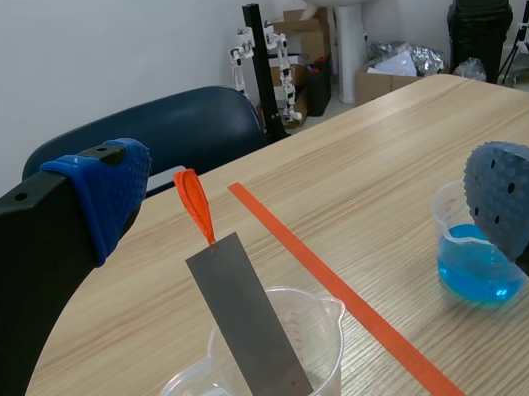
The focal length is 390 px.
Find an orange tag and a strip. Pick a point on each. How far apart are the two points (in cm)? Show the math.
Orange tag: at (188, 183), depth ~ 28.1 cm
Strip: at (434, 381), depth ~ 30.6 cm
Difference in the image plane ~ 24.4 cm
Depth difference = 30.6 - 28.1 = 2.5 cm
Total distance = sqrt(difference in the image plane**2 + depth difference**2) = sqrt(24.4**2 + 2.5**2) = 24.5 cm
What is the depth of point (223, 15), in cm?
195.2
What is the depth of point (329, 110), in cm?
253.7
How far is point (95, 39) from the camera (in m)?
1.219
